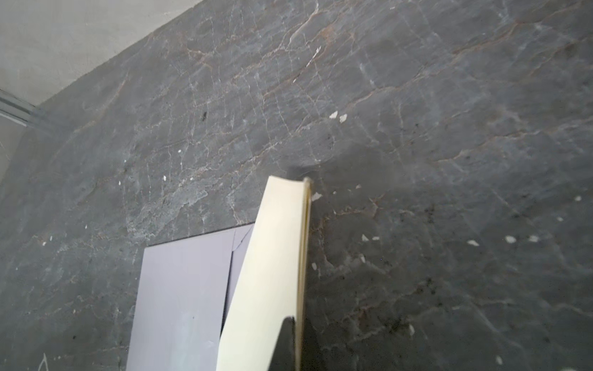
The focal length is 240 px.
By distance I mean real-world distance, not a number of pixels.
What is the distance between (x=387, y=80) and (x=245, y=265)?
0.14 m

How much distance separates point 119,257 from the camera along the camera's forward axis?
0.705ft

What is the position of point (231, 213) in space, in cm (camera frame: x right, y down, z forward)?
(-4.7, 1.9, 17.4)

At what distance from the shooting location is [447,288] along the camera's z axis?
10.5cm

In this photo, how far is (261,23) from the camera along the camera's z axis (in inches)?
9.19

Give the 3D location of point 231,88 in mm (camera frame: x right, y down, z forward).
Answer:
(-59, -82, 221)

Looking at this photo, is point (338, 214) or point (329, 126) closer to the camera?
point (338, 214)

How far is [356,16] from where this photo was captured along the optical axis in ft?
0.60

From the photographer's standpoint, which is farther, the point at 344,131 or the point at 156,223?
the point at 156,223

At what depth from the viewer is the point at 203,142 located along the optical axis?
21.4 cm

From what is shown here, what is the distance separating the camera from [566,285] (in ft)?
0.29

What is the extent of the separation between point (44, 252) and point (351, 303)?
36.2 cm

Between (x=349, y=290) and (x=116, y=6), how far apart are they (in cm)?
45.7

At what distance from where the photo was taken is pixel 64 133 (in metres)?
0.38

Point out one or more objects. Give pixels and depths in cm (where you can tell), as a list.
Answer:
- counter (453,125): 12.6 cm
- folded letter (267,274)

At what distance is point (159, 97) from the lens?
27.5 cm

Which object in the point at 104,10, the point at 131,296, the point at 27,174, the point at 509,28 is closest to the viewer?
the point at 509,28

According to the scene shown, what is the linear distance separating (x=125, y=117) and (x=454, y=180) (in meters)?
0.35
